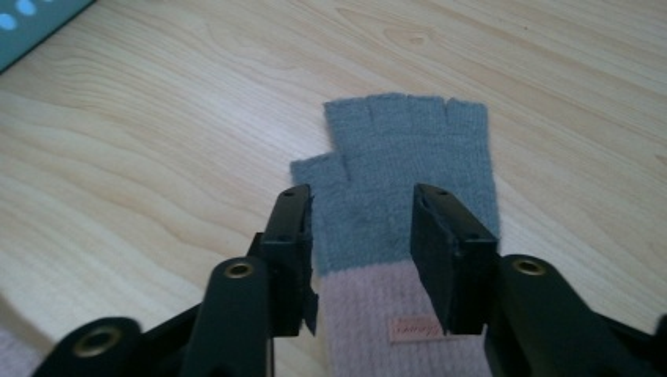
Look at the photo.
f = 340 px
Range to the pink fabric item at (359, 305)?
153 mm
